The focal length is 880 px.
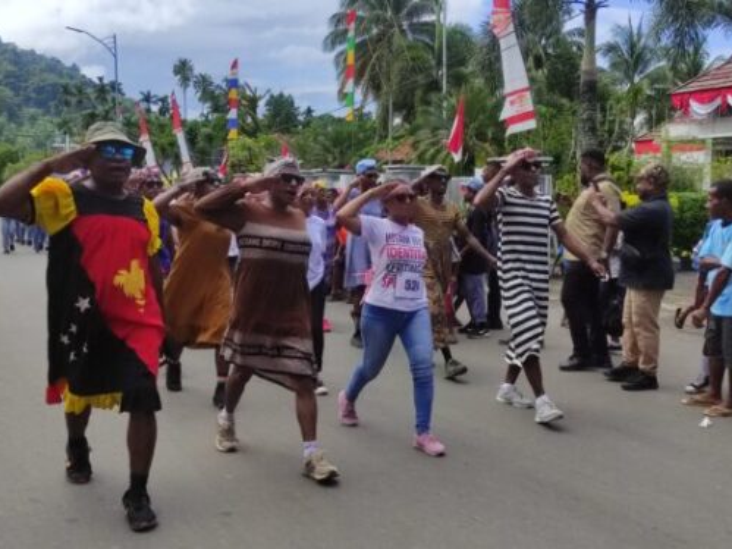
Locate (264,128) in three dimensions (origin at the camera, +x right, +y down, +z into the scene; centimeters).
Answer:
(-628, -907, 5514)

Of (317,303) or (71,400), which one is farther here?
(317,303)

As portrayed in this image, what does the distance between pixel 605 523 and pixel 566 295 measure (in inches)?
157

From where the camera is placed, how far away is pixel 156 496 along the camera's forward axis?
443cm

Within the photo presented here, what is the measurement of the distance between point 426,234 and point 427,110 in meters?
24.0

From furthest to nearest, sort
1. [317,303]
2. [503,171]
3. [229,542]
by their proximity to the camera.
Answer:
[317,303]
[503,171]
[229,542]

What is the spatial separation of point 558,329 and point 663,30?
10.1 m

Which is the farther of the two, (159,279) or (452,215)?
(452,215)

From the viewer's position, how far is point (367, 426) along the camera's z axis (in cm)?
586

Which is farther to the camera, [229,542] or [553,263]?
[553,263]

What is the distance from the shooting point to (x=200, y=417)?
6.09 metres

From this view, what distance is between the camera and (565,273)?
8021 mm

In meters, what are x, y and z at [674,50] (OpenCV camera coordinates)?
(6.53, -4.74, 18.60)

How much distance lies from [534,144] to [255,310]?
2218cm

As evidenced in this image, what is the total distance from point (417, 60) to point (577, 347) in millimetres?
33177

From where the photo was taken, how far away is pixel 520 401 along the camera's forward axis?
21.1 feet

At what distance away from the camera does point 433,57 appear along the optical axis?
40.4 metres

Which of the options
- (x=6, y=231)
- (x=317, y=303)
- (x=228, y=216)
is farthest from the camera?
(x=6, y=231)

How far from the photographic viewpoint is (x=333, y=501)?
4.41 metres

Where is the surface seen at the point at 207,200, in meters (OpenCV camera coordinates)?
(-0.83, -0.39, 4.69)

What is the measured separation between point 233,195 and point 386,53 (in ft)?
124

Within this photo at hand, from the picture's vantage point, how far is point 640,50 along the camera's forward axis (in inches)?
1678

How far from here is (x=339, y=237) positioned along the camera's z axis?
1163cm
